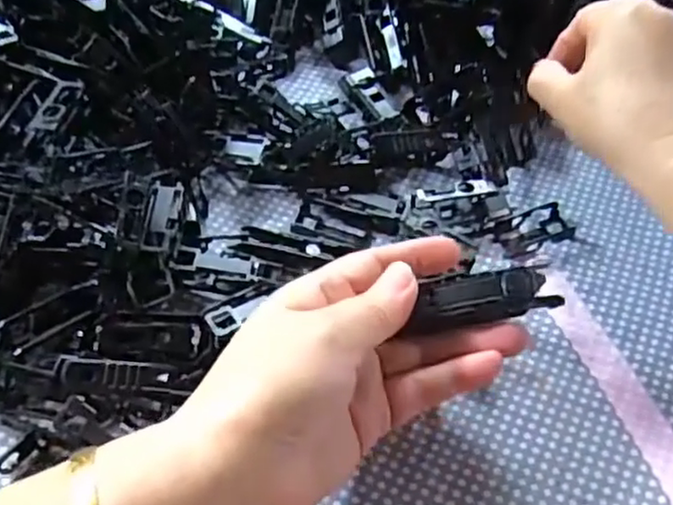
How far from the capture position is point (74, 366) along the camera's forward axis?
26.3cm

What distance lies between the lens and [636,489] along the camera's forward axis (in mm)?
273

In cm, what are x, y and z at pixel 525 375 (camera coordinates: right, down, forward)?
(8.4, 5.5, 30.1)

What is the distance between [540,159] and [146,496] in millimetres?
275

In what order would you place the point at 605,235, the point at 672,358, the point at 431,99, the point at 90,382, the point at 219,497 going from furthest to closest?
the point at 431,99 > the point at 605,235 > the point at 672,358 > the point at 90,382 > the point at 219,497

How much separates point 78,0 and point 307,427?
25.4 cm

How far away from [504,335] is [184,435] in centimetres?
12.6

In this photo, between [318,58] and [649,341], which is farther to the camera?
[318,58]

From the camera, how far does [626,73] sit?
0.997 ft

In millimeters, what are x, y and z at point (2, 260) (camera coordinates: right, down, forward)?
(-144, 3, 290)

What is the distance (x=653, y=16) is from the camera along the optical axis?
12.32 inches

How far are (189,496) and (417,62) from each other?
0.282 metres

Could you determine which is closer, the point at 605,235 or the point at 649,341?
the point at 649,341

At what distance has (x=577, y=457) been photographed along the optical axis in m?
0.280

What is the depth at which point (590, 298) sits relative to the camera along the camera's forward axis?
32.5 cm

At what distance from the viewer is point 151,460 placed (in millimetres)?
203

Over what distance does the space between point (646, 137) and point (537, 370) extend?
113 millimetres

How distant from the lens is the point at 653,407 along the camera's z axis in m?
0.293

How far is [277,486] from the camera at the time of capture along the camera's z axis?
0.210 metres

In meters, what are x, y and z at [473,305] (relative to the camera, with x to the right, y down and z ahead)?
(0.053, 0.020, 0.259)

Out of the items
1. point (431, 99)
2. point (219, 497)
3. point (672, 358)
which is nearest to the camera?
point (219, 497)

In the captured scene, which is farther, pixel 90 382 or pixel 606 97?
pixel 606 97

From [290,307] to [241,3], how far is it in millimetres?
259
